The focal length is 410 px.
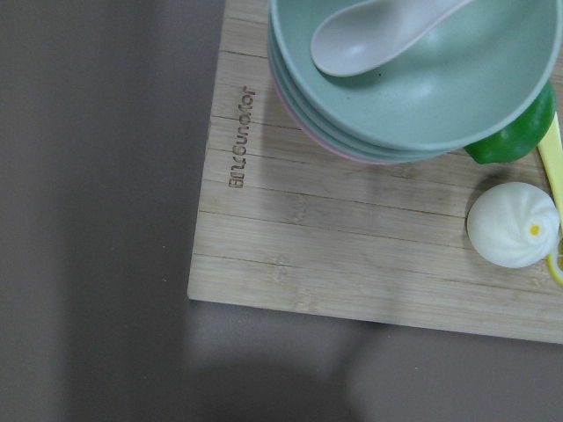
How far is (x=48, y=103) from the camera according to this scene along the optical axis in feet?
0.963

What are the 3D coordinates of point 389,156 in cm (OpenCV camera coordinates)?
(5.3, -2.6, 20.2)

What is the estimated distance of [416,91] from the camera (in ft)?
0.757

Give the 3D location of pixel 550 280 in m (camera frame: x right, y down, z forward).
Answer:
(0.203, 0.053, 0.307)

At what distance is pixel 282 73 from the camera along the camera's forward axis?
0.626 ft

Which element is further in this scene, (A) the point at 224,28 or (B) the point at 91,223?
(B) the point at 91,223

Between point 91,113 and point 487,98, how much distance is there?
0.260 meters

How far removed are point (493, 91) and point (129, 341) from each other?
29.3cm

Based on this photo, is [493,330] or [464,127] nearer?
[464,127]

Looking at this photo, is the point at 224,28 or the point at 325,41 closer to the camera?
the point at 325,41

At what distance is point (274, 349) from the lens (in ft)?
1.035

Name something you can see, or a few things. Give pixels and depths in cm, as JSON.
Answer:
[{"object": "wooden board", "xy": [352, 265], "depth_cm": 29.7}, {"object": "bowls", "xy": [413, 98], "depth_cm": 23.0}]

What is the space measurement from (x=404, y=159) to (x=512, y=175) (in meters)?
0.145

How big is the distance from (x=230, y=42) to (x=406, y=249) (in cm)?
19.4

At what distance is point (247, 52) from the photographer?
282 millimetres

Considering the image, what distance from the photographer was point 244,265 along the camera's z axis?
293 millimetres

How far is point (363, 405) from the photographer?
0.323m

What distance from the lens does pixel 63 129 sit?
11.63 inches
